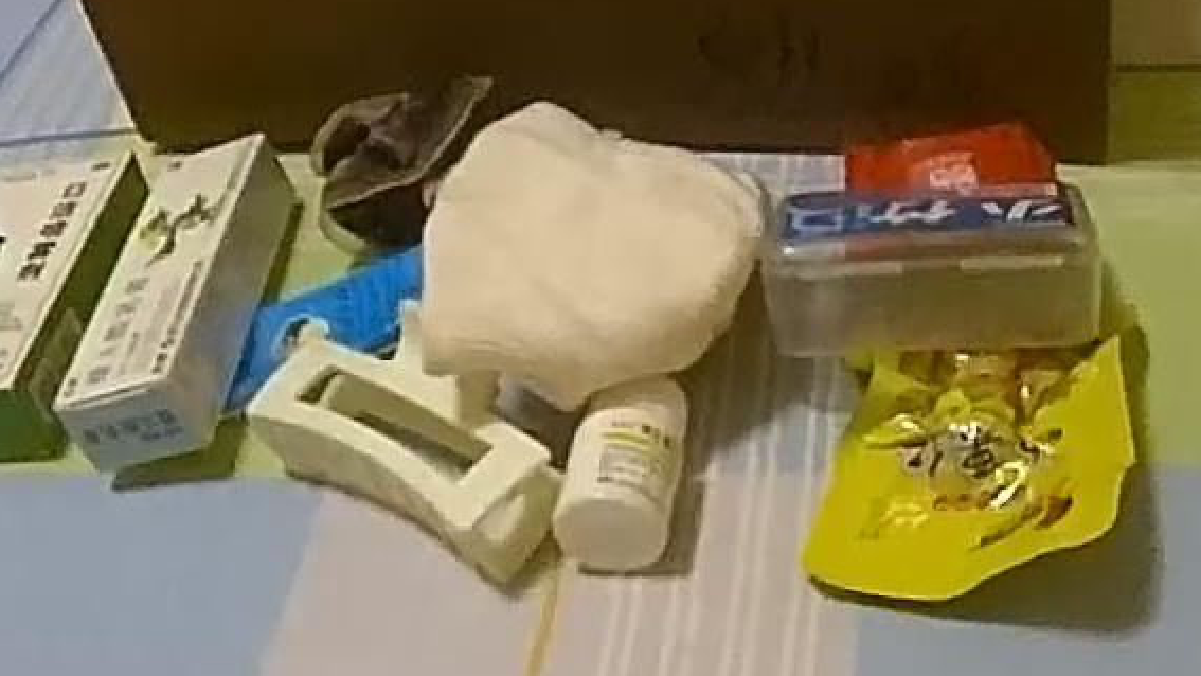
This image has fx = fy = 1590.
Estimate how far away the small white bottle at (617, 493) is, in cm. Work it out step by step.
Physical size ≈ 4.5 cm
Edge pixels: (601, 573), (638, 395)
Size in the image = √((638 − 601)² + (573 − 395)²) = 182 px
Depth = focal length × physical size ÷ size in the image = 1590 × 4.5 ÷ 182 = 39.3 cm
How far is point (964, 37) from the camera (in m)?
0.435
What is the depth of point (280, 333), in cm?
46.5
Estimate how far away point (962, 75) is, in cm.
44.7
